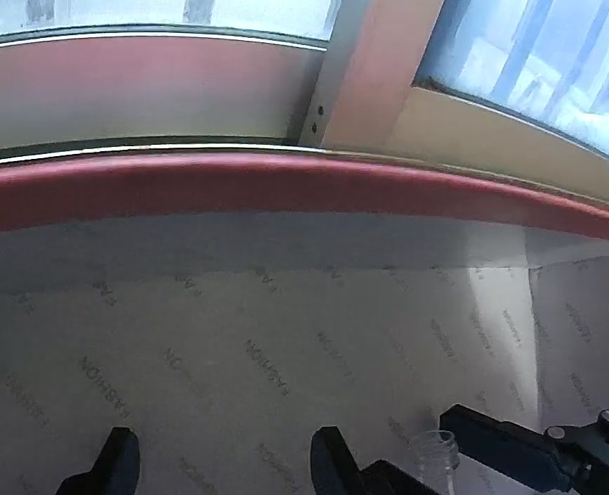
- Determine whether the spot at pixel (185, 85) or the spot at pixel (142, 354) is closer to the camera.
- the spot at pixel (142, 354)
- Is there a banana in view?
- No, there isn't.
- How far off is the spot at (144, 183) from whoever took this picture?
- 1.9 inches
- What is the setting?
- It is a spot beside framed windows, with a pale surface printed with repeated lettering below them.
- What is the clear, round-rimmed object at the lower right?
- It looks like a clear, open-topped container, such as a jar or cup.
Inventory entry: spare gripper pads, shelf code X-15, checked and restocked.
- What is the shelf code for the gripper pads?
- The shelf code is X-15.
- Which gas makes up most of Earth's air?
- Nitrogen.
